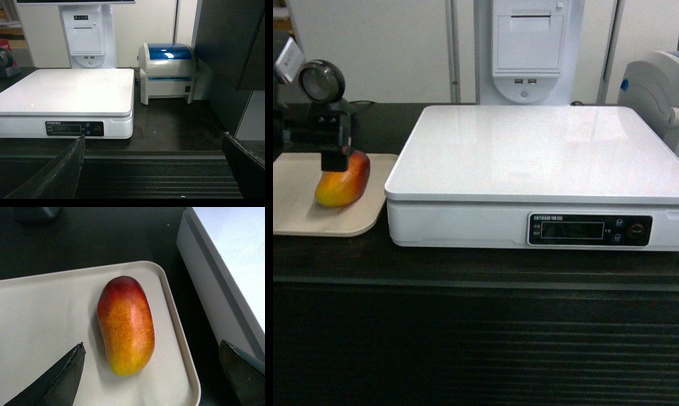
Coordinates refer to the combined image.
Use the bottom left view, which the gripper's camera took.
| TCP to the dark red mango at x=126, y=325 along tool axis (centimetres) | 6.0 |
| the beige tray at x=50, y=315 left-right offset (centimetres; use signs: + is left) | +12.9 |
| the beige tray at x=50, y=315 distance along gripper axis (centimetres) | 12.3 |
